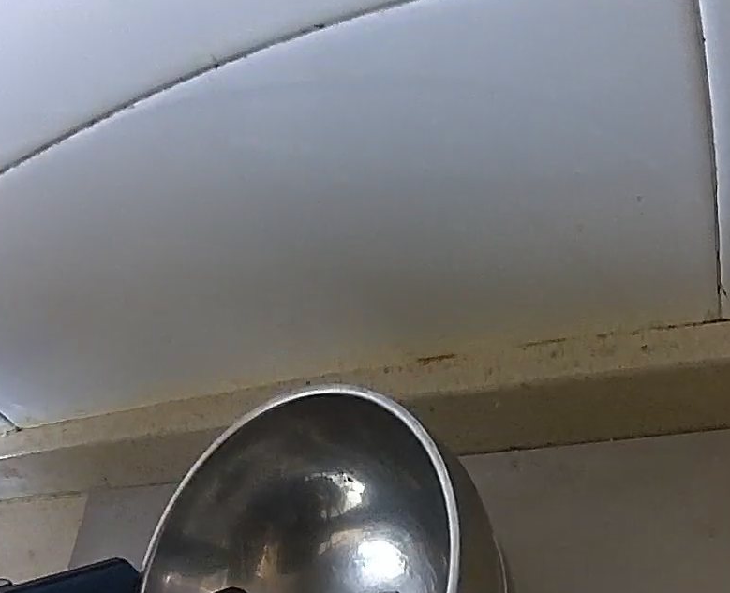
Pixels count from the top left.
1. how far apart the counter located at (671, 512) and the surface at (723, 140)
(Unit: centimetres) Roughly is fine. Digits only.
12
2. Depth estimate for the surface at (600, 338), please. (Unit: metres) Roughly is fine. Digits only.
0.22
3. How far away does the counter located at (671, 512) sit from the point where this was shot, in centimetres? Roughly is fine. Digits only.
20
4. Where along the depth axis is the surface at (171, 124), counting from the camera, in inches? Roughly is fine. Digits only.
7
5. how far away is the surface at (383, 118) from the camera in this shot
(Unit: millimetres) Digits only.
174
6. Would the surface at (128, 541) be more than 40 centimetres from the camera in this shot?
No.
